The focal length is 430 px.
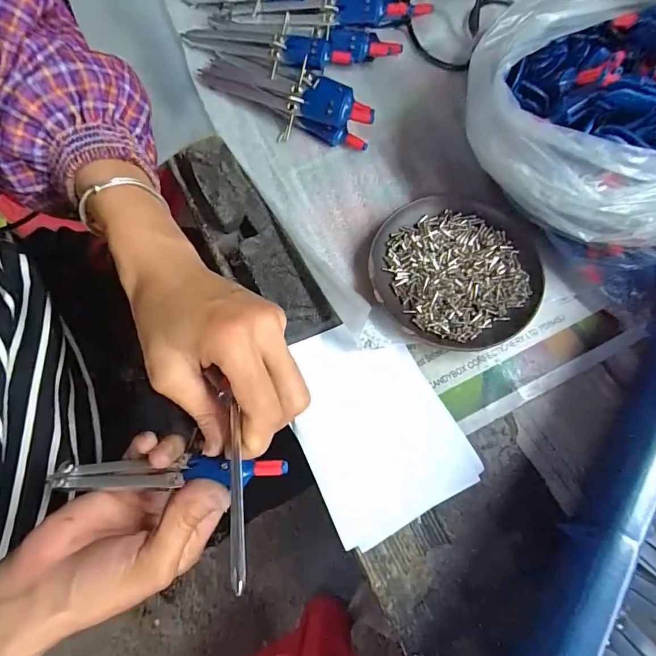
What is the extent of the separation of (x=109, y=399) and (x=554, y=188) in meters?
0.43

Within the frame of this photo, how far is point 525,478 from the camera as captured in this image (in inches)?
10.76

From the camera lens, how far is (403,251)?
1.012ft

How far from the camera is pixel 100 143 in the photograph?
26.0cm

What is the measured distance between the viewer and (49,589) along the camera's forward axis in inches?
8.20

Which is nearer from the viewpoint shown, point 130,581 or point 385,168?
point 130,581

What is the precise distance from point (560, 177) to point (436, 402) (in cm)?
16.0

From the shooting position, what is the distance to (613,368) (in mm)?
296

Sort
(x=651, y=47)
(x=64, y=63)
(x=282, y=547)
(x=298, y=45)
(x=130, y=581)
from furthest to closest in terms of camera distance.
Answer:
1. (x=282, y=547)
2. (x=298, y=45)
3. (x=651, y=47)
4. (x=64, y=63)
5. (x=130, y=581)

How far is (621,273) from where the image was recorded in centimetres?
28.4

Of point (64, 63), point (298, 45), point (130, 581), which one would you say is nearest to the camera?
point (130, 581)

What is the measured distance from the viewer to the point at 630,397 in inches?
11.39

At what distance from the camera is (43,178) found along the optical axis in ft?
0.92

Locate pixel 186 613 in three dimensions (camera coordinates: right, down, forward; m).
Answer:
(-0.260, 0.524, 0.784)

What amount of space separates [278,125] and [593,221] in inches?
9.69

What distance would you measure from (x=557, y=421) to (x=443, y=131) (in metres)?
0.24

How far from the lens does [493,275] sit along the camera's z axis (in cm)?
30.4

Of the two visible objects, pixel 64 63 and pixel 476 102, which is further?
pixel 476 102

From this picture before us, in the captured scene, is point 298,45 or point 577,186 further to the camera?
point 298,45

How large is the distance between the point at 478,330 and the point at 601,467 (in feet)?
0.38

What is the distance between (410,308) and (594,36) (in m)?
0.22

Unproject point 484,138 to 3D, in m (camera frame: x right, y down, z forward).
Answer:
(0.104, -0.125, 0.283)

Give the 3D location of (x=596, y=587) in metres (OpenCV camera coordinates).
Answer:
(0.119, 0.115, 0.190)
